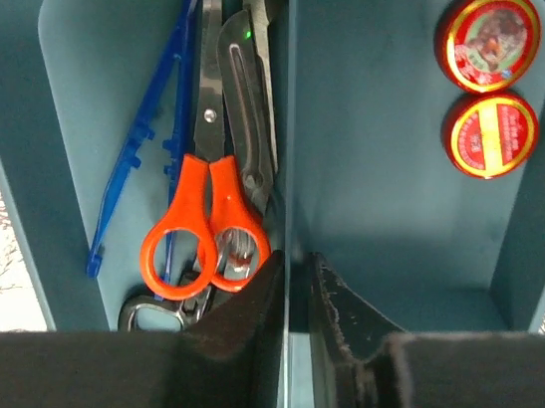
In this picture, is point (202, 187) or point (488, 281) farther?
point (488, 281)

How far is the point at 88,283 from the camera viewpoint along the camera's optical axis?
0.507ft

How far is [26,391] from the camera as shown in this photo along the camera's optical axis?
0.03 m

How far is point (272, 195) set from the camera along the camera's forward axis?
14.0cm

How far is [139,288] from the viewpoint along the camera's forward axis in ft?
0.54

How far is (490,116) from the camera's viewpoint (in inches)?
4.67

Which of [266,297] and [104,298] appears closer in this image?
[266,297]

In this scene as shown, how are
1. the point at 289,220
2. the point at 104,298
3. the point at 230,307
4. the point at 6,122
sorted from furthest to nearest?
the point at 104,298
the point at 289,220
the point at 6,122
the point at 230,307

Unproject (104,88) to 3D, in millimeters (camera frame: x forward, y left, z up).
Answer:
(131, 50, 34)

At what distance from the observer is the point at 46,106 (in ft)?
0.42

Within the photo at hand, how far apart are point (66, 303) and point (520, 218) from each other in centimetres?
15.1

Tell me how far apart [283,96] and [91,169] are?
0.07 metres

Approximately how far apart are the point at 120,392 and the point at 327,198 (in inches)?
4.55

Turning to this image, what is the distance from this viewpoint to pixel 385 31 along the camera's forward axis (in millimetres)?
117

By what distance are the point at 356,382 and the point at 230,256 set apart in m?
0.11

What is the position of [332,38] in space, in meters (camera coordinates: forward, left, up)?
(0.119, -0.017, 0.046)

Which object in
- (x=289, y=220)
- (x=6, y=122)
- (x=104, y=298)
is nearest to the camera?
(x=6, y=122)

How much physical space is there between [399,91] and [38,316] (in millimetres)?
164

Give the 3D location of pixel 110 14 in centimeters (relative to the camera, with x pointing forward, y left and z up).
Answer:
(12.1, 4.4, 5.2)

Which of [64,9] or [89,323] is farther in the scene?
[89,323]

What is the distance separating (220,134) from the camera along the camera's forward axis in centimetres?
13.0

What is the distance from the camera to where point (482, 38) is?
0.359 ft

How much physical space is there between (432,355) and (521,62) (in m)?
0.11
